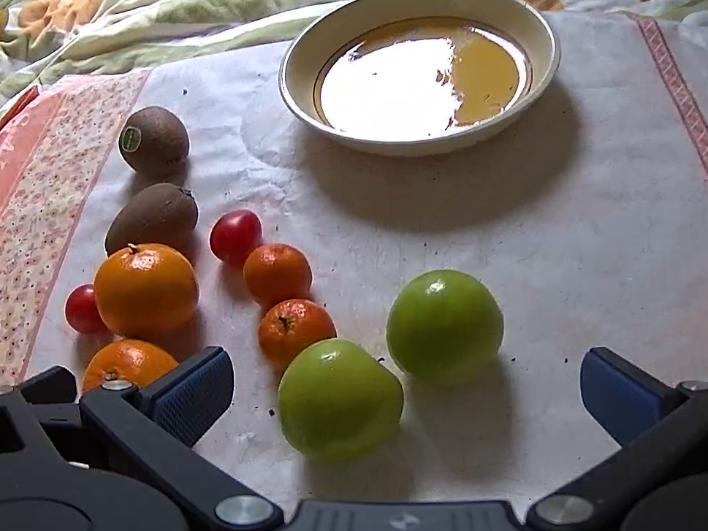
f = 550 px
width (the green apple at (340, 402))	5.1 centimetres
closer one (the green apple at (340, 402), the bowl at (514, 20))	The green apple
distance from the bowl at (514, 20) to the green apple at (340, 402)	31.9 centimetres
